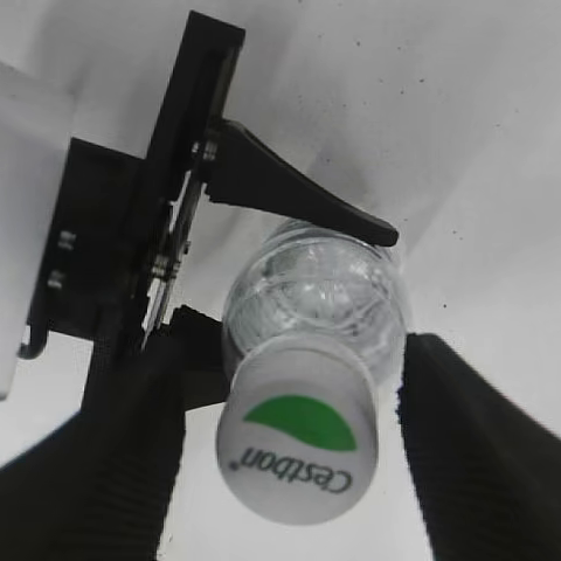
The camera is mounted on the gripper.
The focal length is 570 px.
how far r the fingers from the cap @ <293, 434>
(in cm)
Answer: 1.8 cm
